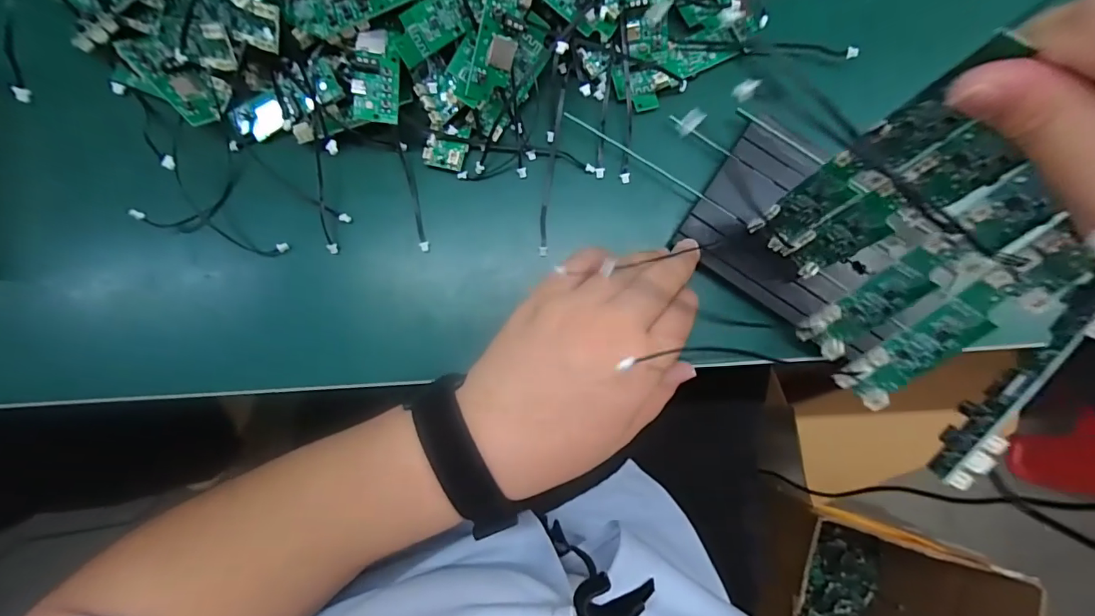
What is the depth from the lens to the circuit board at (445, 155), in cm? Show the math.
Edges: (423, 147), (465, 158)
Actual size across the line of sight ≈ 2.6 cm
Size in the image = √((465 - 423)² + (158 - 147)²) = 43 px
Focal length ≈ 480 px
Distance from the camera = focal length · actual size / size in the image = 480 · 2.6 / 43 = 29.0 cm
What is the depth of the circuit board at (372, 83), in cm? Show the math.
Edges: (375, 29), (375, 122)
Actual size across the line of sight ≈ 5.0 cm
Size in the image = 122 - 29 = 93 px
Distance from the camera = focal length · actual size / size in the image = 480 · 5.0 / 93 = 25.8 cm
